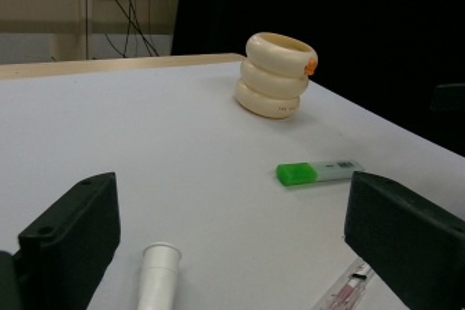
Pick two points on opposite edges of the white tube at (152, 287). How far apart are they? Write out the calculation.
Real span ≈ 2.2 cm
Opposite edges: (139, 286), (176, 291)
Apparent span = √((176 − 139)² + (291 − 286)²) = 37 px
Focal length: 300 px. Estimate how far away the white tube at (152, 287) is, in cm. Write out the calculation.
Depth = focal length × real span / apparent span = 300 × 2.2 / 37 = 17.8 cm
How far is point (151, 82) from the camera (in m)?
0.46
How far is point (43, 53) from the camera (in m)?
2.02
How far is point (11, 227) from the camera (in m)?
0.21
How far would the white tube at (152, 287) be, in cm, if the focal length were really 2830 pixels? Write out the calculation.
Depth = focal length × real span / apparent span = 2830 × 2.2 / 37 = 168.3 cm
